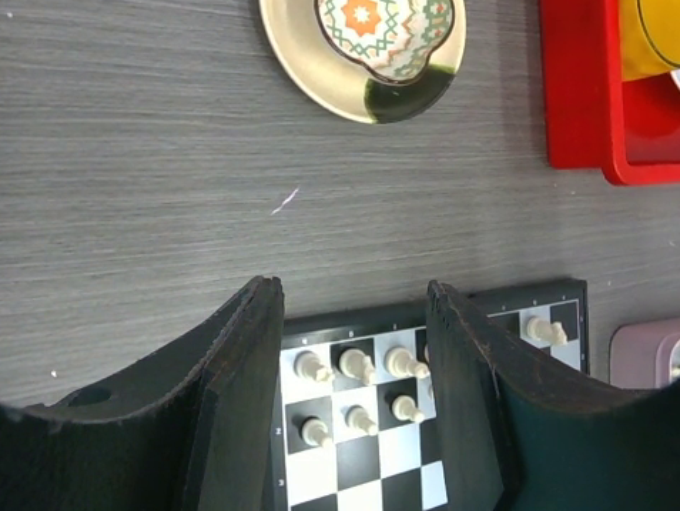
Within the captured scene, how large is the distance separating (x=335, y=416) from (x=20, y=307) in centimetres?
18.8

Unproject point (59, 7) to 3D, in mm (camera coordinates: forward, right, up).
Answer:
(292, -148, 131)

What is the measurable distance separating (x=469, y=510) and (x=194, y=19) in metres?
0.309

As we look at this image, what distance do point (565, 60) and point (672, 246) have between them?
0.765 feet

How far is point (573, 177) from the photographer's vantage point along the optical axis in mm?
461

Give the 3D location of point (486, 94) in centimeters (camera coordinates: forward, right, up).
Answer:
(41.7, 11.2, 12.2)

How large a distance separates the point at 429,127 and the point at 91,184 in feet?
0.738

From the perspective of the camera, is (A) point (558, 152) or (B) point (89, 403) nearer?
(B) point (89, 403)

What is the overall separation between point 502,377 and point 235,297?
64 mm

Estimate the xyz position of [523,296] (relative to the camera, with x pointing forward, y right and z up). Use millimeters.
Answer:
(422, 140, -31)

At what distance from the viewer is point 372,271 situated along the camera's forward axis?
1.254ft

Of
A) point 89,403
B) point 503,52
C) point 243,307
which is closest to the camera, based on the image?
point 89,403

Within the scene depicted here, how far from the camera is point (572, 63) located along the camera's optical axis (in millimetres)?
403

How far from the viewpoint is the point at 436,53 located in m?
0.379

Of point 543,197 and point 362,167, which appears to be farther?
point 543,197

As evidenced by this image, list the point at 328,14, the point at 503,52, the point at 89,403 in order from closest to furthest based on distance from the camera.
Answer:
the point at 89,403 → the point at 328,14 → the point at 503,52

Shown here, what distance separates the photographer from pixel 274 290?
0.438 feet

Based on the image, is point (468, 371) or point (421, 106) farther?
point (421, 106)

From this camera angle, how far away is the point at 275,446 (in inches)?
13.44

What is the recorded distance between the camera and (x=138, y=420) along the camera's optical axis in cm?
5.6

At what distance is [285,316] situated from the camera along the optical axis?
35.7cm

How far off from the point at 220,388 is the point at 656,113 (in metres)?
0.536

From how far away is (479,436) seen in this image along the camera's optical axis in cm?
8.5
